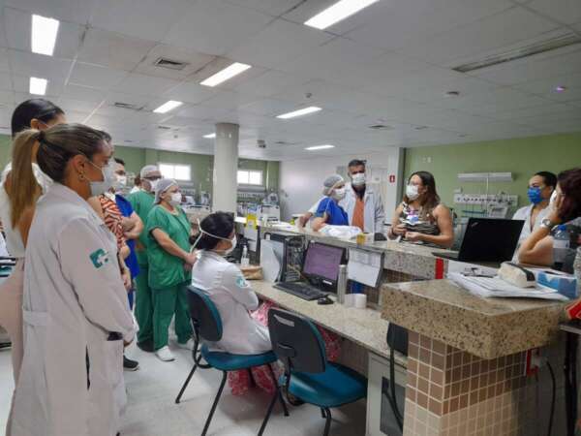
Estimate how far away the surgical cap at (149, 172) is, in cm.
388.0
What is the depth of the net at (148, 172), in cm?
388.0
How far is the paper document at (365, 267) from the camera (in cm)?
270.7
